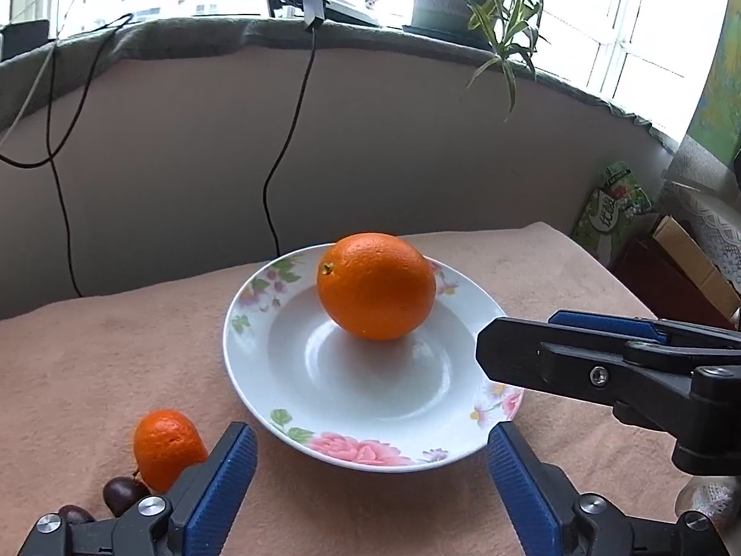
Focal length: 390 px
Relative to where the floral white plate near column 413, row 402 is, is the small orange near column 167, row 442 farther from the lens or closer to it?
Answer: closer
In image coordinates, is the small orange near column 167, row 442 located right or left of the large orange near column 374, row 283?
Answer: left
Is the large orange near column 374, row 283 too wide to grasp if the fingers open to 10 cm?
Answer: no
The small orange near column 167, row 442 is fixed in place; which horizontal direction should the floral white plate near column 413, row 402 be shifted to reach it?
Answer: left
